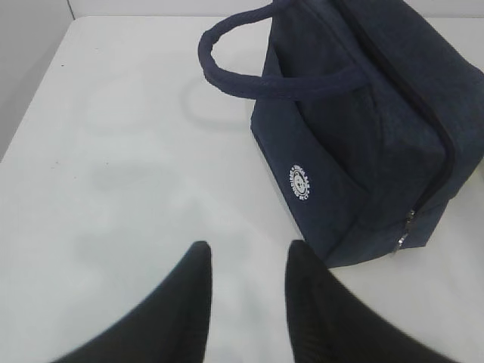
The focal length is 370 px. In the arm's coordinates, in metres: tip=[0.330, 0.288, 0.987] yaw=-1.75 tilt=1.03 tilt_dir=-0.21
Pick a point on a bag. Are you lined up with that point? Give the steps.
Bag: at (363, 128)
Going straight down, the gripper lands: below the image
Error right in the image ≈ 0.088 m
Error up in the image ≈ 0.138 m
Image right, in the arm's axes = (cos(yaw), sin(yaw)) = (cos(-1.75), sin(-1.75)) = (-0.178, -0.984)
Image up, in the arm's axes = (-sin(yaw), cos(yaw)) = (0.984, -0.178)
Move = error right · image right + error up · image up = 0.088 · (-0.178, -0.984) + 0.138 · (0.984, -0.178) = (0.120, -0.111) m
Goal = tip + move = (0.330, 0.288) + (0.120, -0.111) = (0.450, 0.177) m
Distance to move = √(0.120² + (-0.111)²) = 0.163 m
Lined up (within 0.02 m)? 0.163 ≥ 0.02, so no
